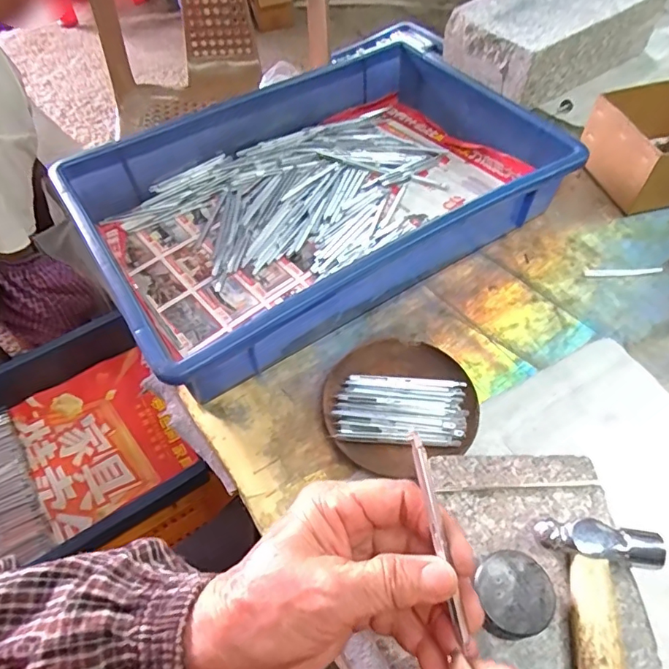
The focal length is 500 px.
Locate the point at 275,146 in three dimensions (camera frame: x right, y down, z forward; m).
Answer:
(-0.065, -0.209, 0.555)

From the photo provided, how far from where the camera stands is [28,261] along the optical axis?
824mm

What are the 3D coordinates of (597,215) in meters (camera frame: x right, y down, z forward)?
(0.270, -0.122, 0.515)

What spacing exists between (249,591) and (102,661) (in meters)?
0.067

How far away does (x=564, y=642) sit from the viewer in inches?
9.85

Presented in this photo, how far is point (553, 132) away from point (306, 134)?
0.263m

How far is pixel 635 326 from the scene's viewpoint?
0.435 m

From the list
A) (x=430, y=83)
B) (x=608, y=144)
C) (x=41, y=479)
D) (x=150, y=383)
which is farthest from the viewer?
(x=41, y=479)

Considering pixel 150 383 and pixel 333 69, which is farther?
pixel 333 69

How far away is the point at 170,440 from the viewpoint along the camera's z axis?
67.6cm

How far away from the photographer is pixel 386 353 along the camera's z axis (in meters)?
0.413

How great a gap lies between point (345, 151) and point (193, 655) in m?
0.498

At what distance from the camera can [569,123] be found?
61.5cm

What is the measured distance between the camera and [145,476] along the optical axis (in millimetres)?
649

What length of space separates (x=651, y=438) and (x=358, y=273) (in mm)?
249

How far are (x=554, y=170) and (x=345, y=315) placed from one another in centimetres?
22.8

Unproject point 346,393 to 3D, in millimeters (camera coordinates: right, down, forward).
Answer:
(9, 46, 389)

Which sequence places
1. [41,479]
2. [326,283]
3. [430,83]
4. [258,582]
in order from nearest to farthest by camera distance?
[258,582] → [326,283] → [430,83] → [41,479]

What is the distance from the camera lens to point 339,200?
0.523 metres

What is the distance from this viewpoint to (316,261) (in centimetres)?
48.1

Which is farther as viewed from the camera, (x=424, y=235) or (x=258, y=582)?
(x=424, y=235)

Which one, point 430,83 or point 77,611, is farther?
point 430,83

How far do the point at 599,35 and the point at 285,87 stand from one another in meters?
0.385
